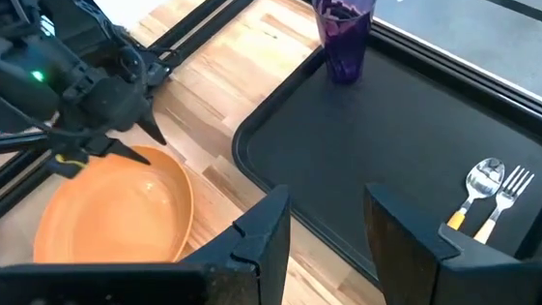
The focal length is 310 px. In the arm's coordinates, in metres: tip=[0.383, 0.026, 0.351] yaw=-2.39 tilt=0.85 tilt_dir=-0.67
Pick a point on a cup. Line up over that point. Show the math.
Cup: pixel (345, 26)
Going straight down, the gripper lands at: (352, 276)
Error right in the picture ≈ 0.016 m (measured in the arm's xy plane; from this camera angle, the point appears left of the landing spot)
Error up in the picture ≈ 0.316 m
Picture right, in the arm's axes = (cos(yaw), sin(yaw)) = (cos(-2.39), sin(-2.39)) = (-0.731, -0.683)
Picture up, in the arm's axes = (-sin(yaw), cos(yaw)) = (0.683, -0.731)
Move = error right × picture right + error up × picture up = 0.016 × (-0.731, -0.683) + 0.316 × (0.683, -0.731) = (0.204, -0.242) m
Target = tip + move = (0.383, 0.026) + (0.204, -0.242) = (0.587, -0.216) m
Length of the move = √(0.204² + (-0.242)²) = 0.317 m
Lined up before moving (within 0.02 m)? 0.317 ≥ 0.02, so no
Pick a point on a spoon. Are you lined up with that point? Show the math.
Spoon: pixel (473, 193)
Going straight down, the gripper lands at: (352, 276)
Error right in the picture ≈ 0.182 m
Error up in the picture ≈ 0.110 m
Picture right, in the arm's axes = (cos(yaw), sin(yaw)) = (cos(-2.39), sin(-2.39)) = (-0.731, -0.683)
Picture up, in the arm's axes = (-sin(yaw), cos(yaw)) = (0.683, -0.731)
Move = error right × picture right + error up × picture up = 0.182 × (-0.731, -0.683) + 0.110 × (0.683, -0.731) = (-0.058, -0.205) m
Target = tip + move = (0.383, 0.026) + (-0.058, -0.205) = (0.325, -0.179) m
Length of the move = √((-0.058)² + (-0.205)²) = 0.213 m
Lined up (within 0.02 m)? 0.213 ≥ 0.02, so no
